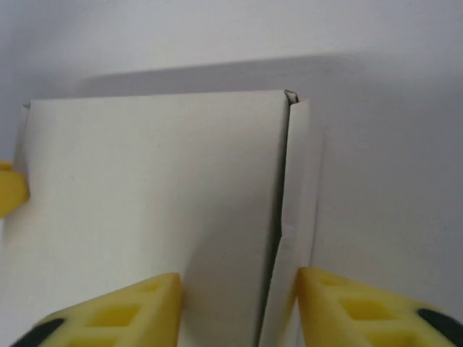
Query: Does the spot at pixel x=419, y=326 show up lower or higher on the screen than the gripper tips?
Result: lower
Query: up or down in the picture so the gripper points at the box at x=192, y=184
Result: up
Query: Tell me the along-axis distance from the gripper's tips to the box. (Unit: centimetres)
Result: 1.7
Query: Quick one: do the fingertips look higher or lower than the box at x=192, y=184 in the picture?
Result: lower
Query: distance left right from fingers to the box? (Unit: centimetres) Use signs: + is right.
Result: -1.5
